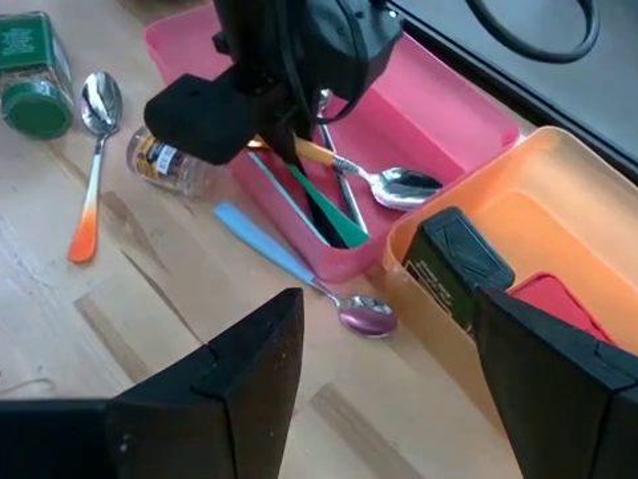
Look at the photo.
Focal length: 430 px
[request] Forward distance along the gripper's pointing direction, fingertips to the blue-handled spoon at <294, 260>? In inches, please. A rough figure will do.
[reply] 7 in
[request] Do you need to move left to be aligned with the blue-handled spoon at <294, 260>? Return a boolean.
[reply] true
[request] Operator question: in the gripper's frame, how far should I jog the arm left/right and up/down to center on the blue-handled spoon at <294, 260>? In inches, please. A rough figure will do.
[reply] 2 in left, 3 in down
